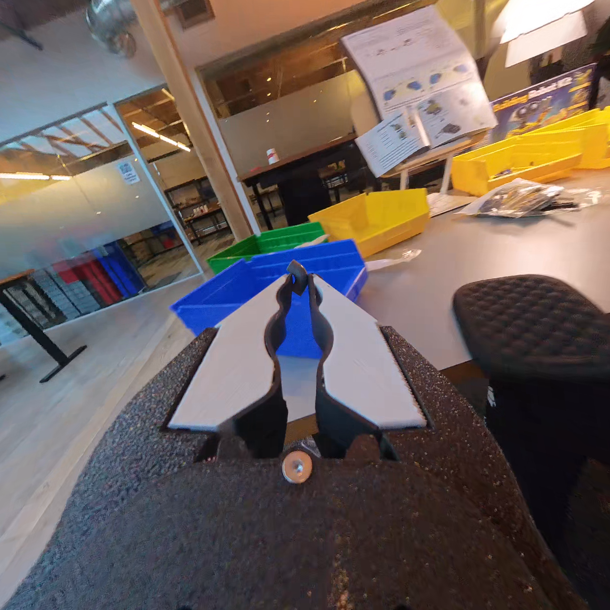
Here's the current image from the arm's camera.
How far away does the spot at x=264, y=197 sit from the point where this was shot?
(A) 9.01 meters (B) 1.23 meters (C) 4.63 meters (D) 2.38 meters
C
how far the spot at x=103, y=67 from the spot at x=82, y=197
(A) 0.74 meters (B) 3.56 meters (C) 0.34 meters (D) 1.62 meters
D
Taking depth into account, what's the distance between the spot at x=31, y=228 and the spot at x=26, y=246?
(A) 0.18 meters (B) 0.49 meters (C) 0.30 meters
C
Measure how much further back the spot at x=31, y=228 is relative to the spot at x=132, y=84.
(A) 0.84 meters (B) 0.54 meters
B
Distance of the spot at x=132, y=84 relative to the spot at x=264, y=197?
(A) 1.21 meters (B) 2.17 meters
B
Which sits further from the lens, the spot at x=82, y=197 or the spot at x=338, y=560?
(A) the spot at x=82, y=197 (B) the spot at x=338, y=560
A
Does the spot at x=26, y=246 appear closer to the camera than the spot at x=103, y=67 in this picture?
(A) Yes (B) No
B
